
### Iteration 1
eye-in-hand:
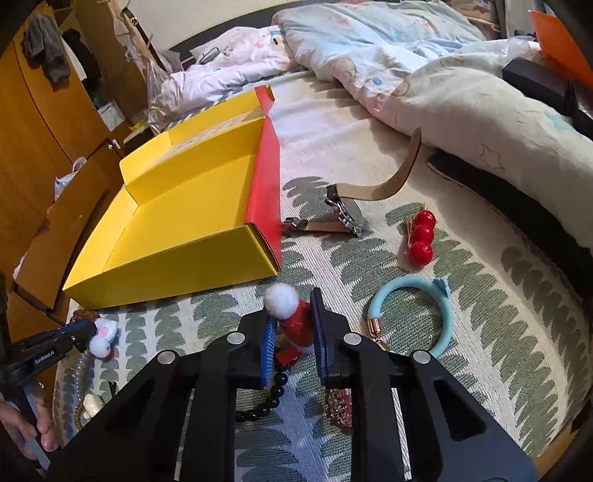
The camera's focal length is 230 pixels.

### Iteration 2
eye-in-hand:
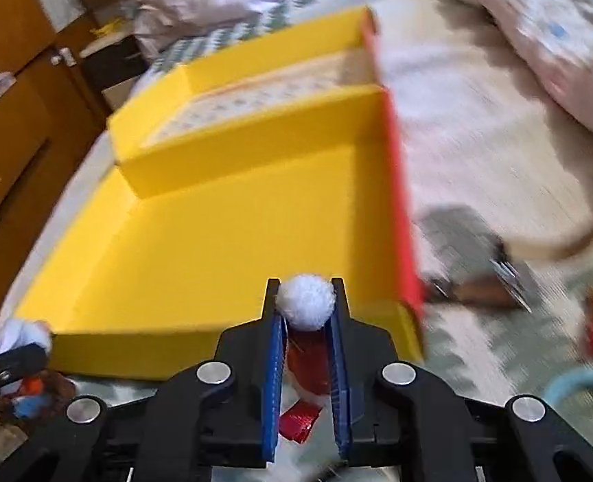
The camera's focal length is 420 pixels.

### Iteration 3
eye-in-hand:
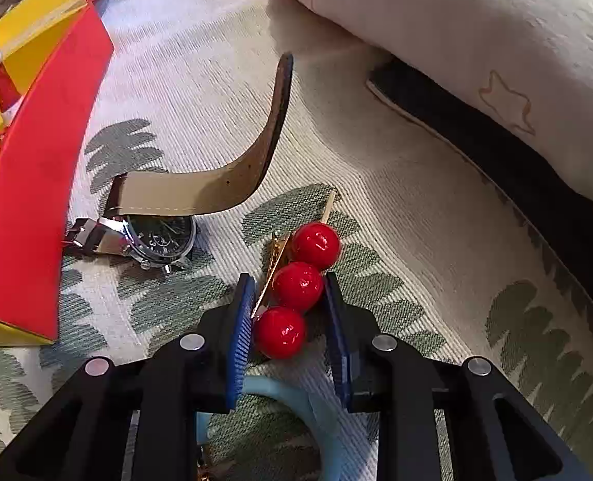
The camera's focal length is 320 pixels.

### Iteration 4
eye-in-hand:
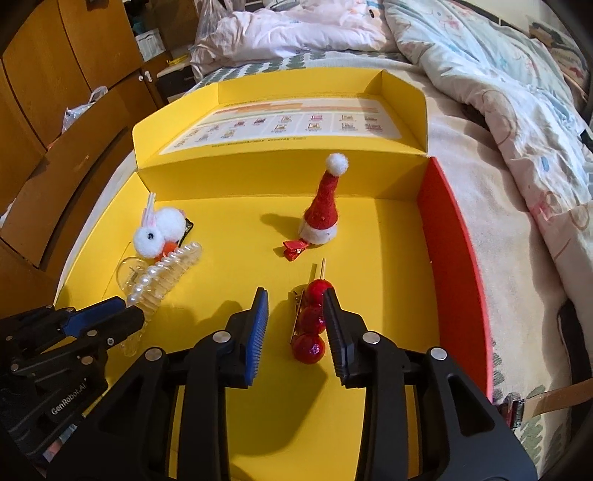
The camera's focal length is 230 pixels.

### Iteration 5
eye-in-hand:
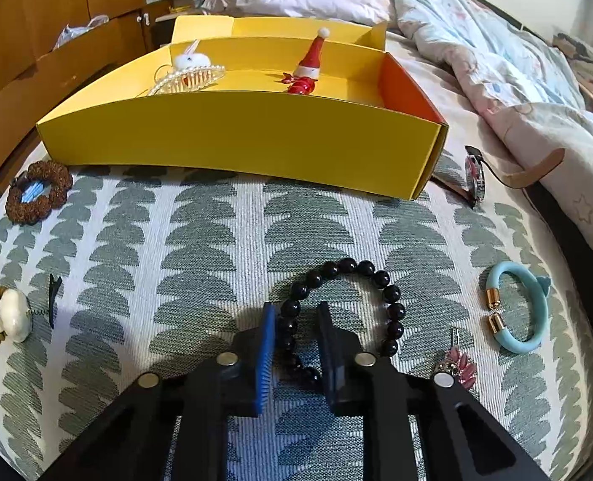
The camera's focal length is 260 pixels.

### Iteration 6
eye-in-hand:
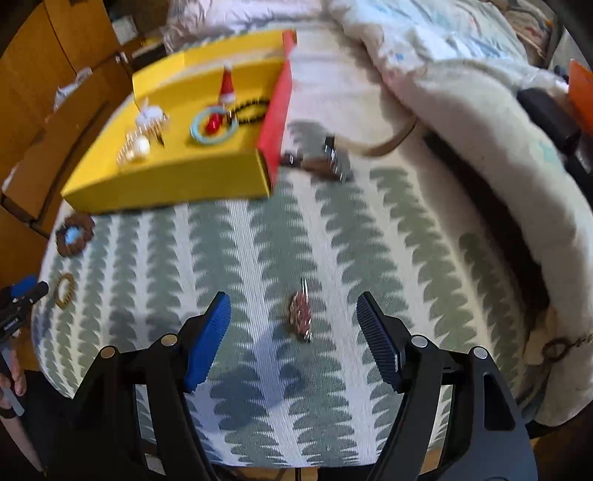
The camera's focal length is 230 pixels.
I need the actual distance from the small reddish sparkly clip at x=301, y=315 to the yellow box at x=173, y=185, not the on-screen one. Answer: 16.5 cm
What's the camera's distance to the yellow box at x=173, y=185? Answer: 19.7 cm
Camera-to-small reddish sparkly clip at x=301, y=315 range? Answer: 16.8 cm
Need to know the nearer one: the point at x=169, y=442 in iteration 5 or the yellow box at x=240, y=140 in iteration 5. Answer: The point at x=169, y=442 in iteration 5
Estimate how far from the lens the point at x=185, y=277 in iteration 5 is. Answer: 13.3 cm
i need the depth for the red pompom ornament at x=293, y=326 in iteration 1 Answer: 10.6 cm
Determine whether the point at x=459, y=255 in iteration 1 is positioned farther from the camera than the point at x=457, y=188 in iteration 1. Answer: No
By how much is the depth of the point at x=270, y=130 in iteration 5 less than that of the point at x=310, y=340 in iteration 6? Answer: 3.4 cm
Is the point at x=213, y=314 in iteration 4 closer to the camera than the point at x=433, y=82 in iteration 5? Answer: Yes
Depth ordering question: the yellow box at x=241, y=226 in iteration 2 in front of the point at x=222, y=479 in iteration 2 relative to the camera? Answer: No
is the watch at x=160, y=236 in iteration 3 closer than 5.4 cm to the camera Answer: No
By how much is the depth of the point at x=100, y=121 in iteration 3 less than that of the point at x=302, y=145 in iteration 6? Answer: 7.5 cm
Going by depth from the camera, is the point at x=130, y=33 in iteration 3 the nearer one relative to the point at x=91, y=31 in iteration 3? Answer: No
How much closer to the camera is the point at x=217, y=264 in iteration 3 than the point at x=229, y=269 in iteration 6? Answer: 6.2 cm
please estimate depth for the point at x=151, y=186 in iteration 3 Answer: 11.0 cm
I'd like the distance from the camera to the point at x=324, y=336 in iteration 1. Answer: 7.9 cm
